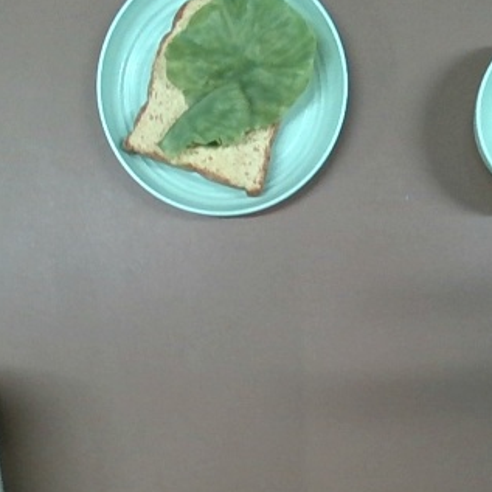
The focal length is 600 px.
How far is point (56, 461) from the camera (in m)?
0.538
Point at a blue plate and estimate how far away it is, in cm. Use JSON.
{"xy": [314, 121], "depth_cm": 48.5}
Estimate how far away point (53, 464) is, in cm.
53.9
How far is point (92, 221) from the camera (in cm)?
51.2
